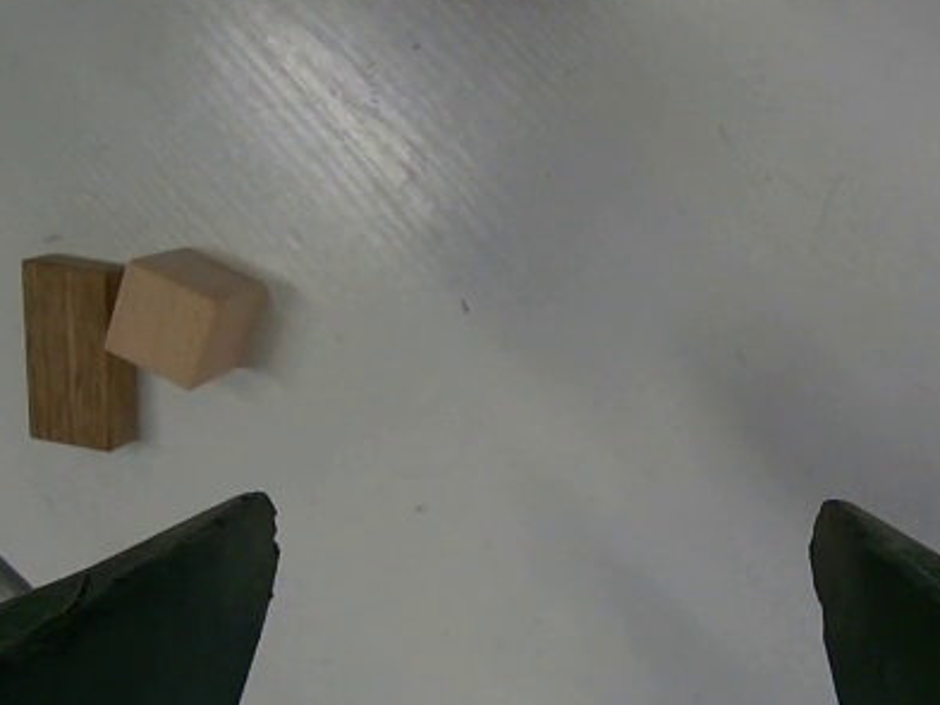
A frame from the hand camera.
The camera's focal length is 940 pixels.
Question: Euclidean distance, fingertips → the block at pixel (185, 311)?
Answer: 16.4 centimetres.

